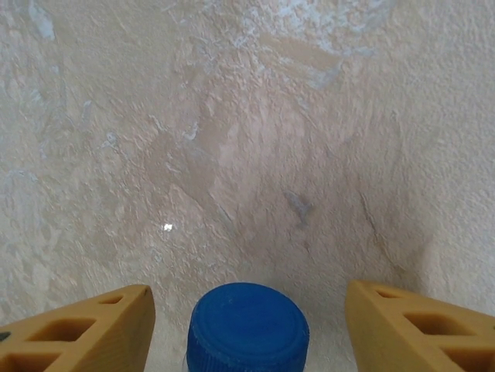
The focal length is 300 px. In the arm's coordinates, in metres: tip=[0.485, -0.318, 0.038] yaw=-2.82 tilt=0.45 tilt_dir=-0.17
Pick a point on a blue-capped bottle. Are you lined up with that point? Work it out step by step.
Blue-capped bottle: at (247, 332)
Going straight down, the gripper lands at: (246, 294)
Offset right in the image ≈ 0.008 m
Offset up in the image ≈ 0.003 m
Image right, in the arm's axes = (cos(yaw), sin(yaw)) = (cos(-2.82), sin(-2.82)) = (-0.949, -0.316)
Image up, in the arm's axes = (-sin(yaw), cos(yaw)) = (0.316, -0.949)
Move = offset right · image right + offset up · image up = 0.008 · (-0.949, -0.316) + 0.003 · (0.316, -0.949) = (-0.007, -0.005) m
Target = tip + move = (0.485, -0.318) + (-0.007, -0.005) = (0.478, -0.323) m
Distance to move = √((-0.007)² + (-0.005)²) = 0.009 m
Lined up (within 0.02 m)? 0.009 < 0.02, so yes
